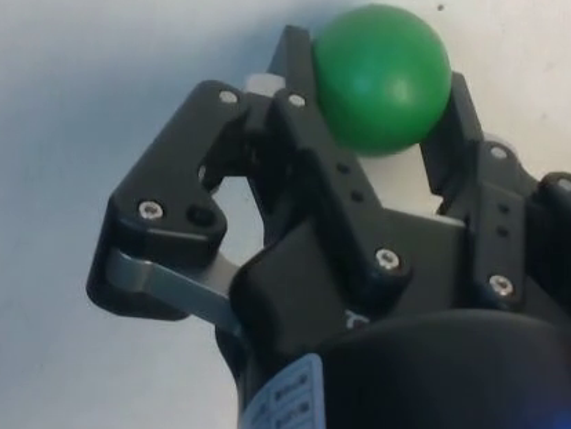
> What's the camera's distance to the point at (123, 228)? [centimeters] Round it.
15
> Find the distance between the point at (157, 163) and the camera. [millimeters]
165
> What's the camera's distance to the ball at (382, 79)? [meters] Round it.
0.22
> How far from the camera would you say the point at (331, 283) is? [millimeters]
146
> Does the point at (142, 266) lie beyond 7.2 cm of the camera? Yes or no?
yes
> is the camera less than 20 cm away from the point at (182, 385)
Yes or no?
no
